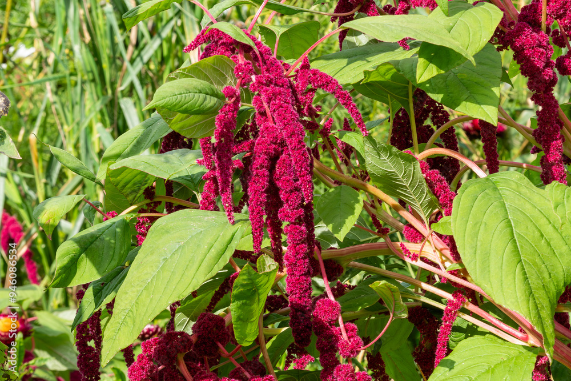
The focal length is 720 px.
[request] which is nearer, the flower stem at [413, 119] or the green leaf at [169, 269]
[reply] green leaf
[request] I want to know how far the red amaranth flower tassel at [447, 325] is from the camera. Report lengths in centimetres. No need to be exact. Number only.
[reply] 78
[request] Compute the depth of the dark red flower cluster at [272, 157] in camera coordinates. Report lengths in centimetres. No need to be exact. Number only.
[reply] 70
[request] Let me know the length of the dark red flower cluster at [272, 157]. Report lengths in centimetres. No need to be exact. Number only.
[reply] 30
